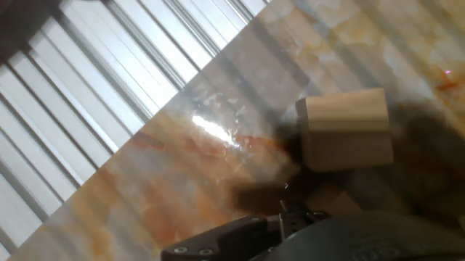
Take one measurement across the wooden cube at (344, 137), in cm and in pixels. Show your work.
Physical span ≈ 5.8 cm
Edge pixels: (339, 93), (349, 168)
Apparent span = √((349 − 339)² + (168 − 93)²) = 76 px
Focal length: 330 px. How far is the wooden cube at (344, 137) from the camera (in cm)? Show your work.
Distance = focal length × physical span / apparent span = 330 × 5.8 / 76 = 25.2 cm
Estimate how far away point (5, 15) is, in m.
0.320
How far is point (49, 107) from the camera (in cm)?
32.0
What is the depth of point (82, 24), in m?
0.319
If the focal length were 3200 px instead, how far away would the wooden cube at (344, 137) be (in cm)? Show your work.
Distance = focal length × physical span / apparent span = 3200 × 5.8 / 76 = 244.2 cm
